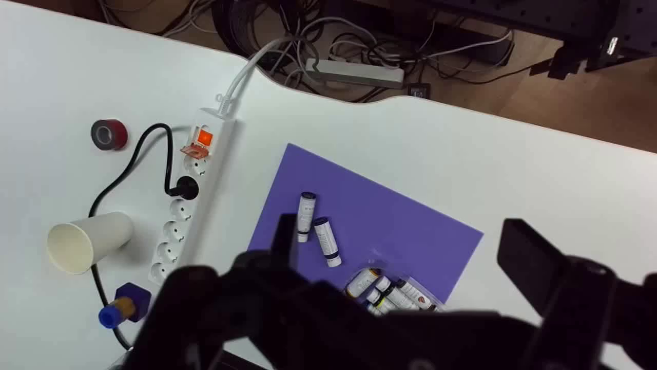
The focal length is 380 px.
pixel (616, 265) z-depth	53 centimetres.
pixel (582, 243) camera distance	53 centimetres.
lens-to-pixel (307, 136) distance	58 centimetres.
range to pixel (491, 150)	53 centimetres.
